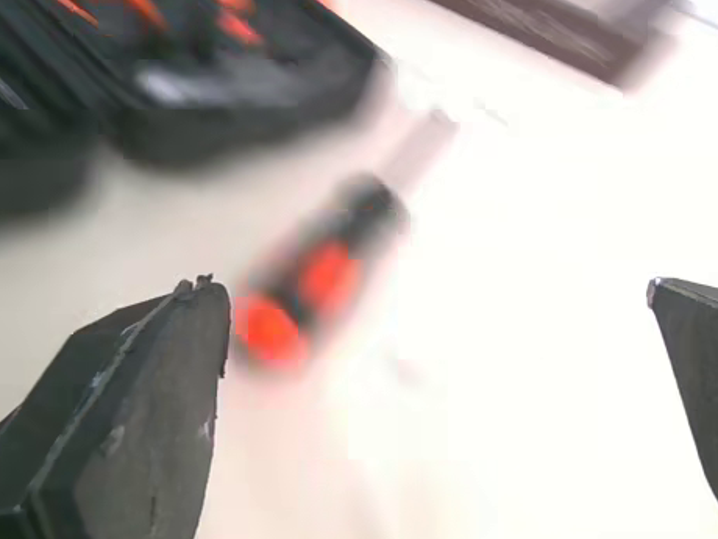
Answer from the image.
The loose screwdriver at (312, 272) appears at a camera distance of 217 mm.
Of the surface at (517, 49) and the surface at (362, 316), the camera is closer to the surface at (362, 316).
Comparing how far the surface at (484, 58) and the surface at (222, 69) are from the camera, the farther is the surface at (484, 58).
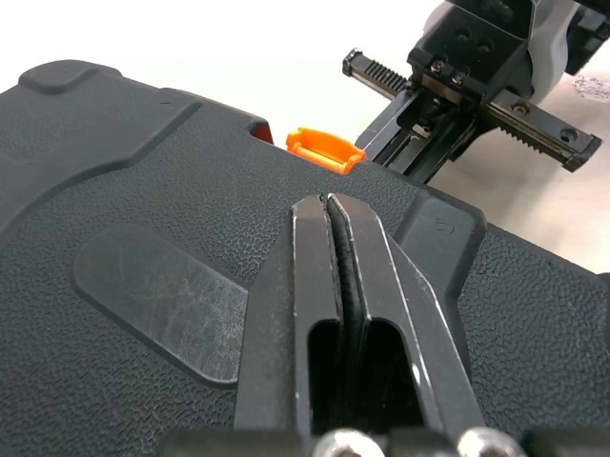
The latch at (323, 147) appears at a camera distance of 142 mm.
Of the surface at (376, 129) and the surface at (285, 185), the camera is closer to the surface at (285, 185).
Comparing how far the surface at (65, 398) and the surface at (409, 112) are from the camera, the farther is the surface at (409, 112).
